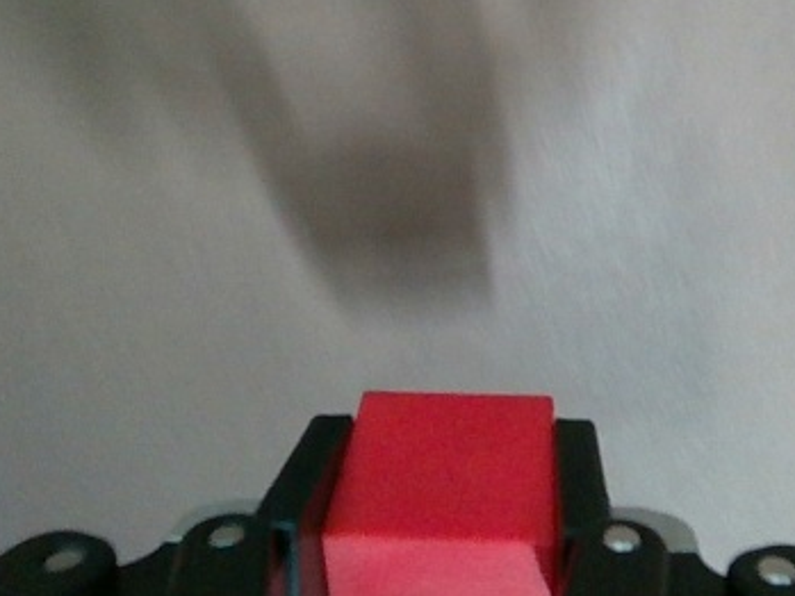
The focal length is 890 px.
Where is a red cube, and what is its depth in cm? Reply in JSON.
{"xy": [440, 537], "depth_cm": 12.7}
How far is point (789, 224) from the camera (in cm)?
17.9
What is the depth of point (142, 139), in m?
0.171
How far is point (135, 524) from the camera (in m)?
0.209
